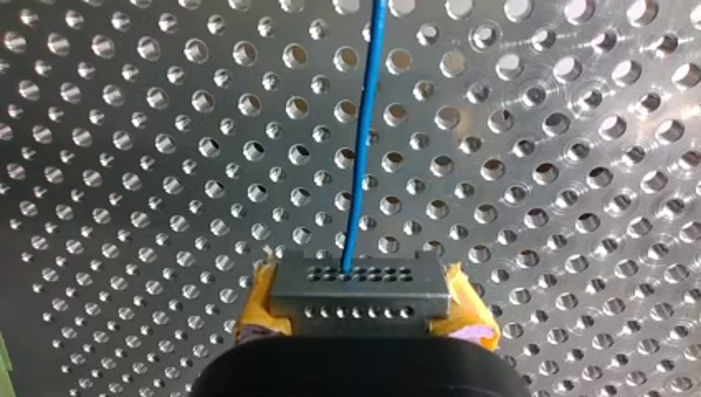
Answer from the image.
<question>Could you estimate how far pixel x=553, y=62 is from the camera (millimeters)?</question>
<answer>178 millimetres.</answer>
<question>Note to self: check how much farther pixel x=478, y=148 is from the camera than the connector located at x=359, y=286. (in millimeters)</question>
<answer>81 millimetres.</answer>
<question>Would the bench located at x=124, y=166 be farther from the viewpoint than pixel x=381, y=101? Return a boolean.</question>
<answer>True</answer>
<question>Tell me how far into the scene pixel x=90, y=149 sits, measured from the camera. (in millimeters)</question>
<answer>226 millimetres.</answer>
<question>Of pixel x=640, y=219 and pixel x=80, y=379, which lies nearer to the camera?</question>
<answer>Pixel x=640, y=219.</answer>
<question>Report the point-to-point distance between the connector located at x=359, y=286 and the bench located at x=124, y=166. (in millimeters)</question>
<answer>158 millimetres.</answer>
